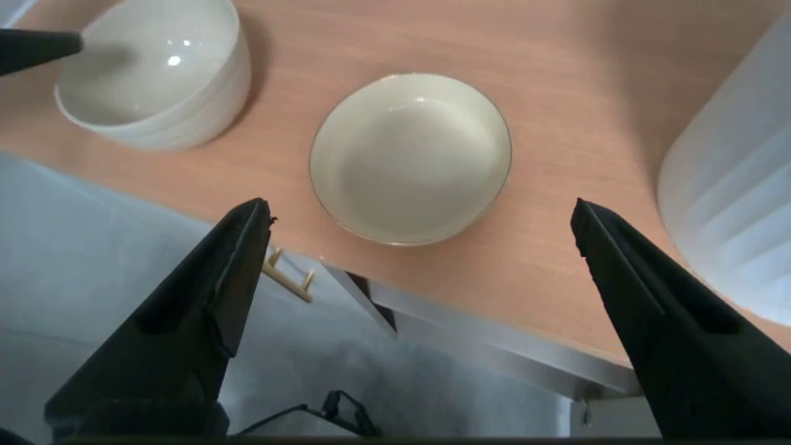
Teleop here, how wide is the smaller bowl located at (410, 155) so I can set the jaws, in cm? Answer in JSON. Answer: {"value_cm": 15.5}
